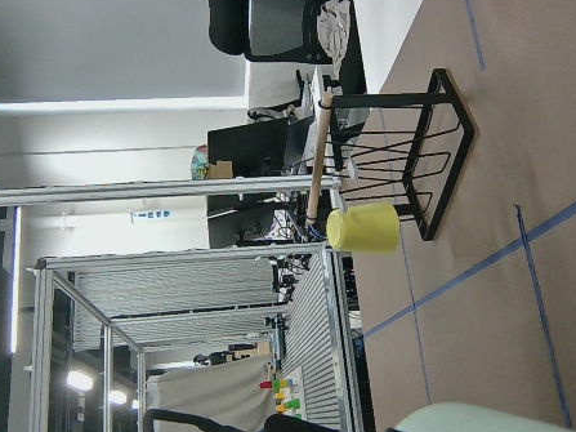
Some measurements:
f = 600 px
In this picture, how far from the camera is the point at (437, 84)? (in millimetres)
about 803 millimetres
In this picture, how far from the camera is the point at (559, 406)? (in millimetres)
about 578 millimetres
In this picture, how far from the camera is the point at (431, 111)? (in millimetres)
about 840 millimetres
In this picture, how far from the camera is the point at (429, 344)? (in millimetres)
about 934 millimetres
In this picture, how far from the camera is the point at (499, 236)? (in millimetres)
about 676 millimetres
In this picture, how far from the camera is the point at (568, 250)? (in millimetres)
about 542 millimetres
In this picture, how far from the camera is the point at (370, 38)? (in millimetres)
about 1533 millimetres
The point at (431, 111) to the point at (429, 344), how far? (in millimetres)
about 363 millimetres
